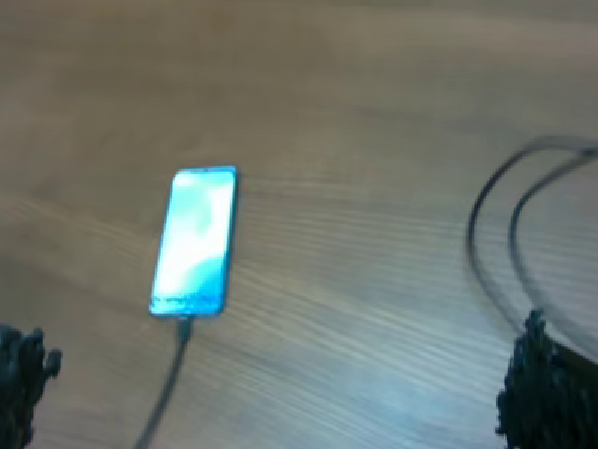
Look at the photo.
- the phone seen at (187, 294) distance from fingertips: 39.6 centimetres
